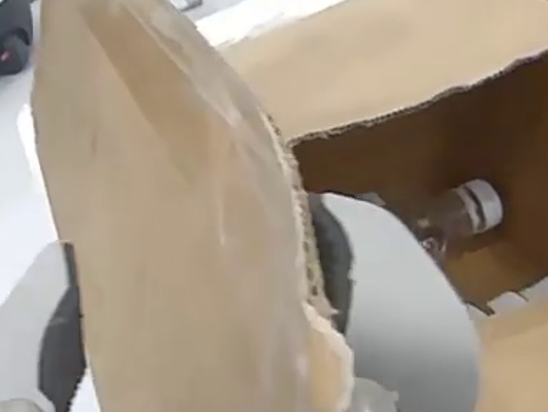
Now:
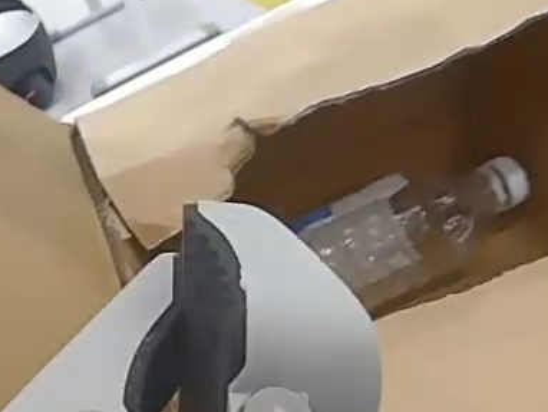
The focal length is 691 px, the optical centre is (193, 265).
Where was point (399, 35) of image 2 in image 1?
[387, 62]
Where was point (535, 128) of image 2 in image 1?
[514, 154]
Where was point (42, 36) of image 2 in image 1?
out of view
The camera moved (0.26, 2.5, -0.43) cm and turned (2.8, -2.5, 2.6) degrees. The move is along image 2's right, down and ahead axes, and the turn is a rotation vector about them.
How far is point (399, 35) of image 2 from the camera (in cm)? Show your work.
In image 1: (387, 62)
Lens distortion: small
Without the rotation = (387, 62) rotated by (-2.8, 2.5, -2.6) degrees = (408, 87)
Disparity in y = 87 - 35 = 52 px
Pixels from centre = 87 - 265 = -178 px
Depth = (focal length * move down - pixels from centre * move ahead) / disparity = (691 * 2.5 - (-178) * (-0.43)) / 52 = (1727.5 - 76.54) / 52 = 1650.96 / 52 = 31.7 cm
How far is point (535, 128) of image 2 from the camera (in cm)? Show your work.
In image 1: (514, 154)
Lens distortion: too large to triangulate
Estimated depth ~ 36.0 cm
